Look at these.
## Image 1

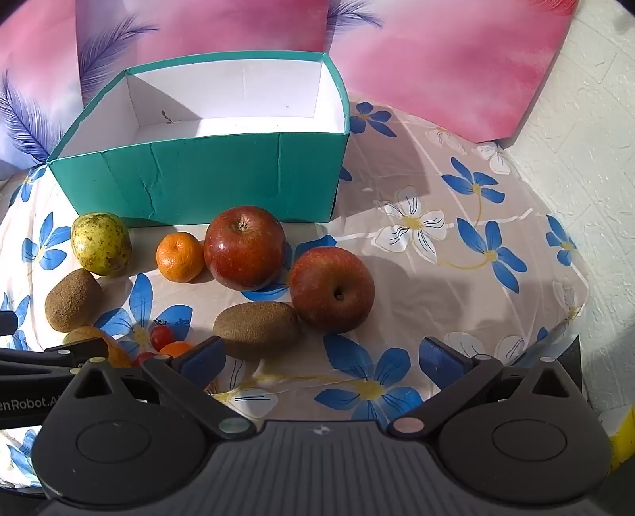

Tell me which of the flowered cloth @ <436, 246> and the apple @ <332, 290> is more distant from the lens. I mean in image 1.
The flowered cloth

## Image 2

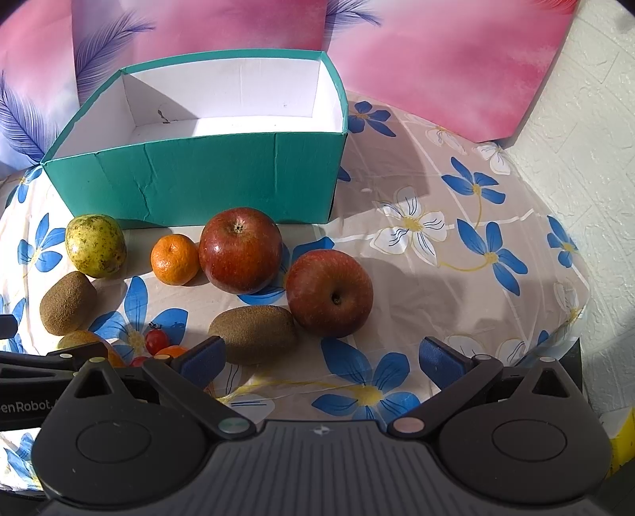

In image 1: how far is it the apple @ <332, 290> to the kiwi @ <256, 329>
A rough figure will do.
6 centimetres

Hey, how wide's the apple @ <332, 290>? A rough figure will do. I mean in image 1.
6 centimetres

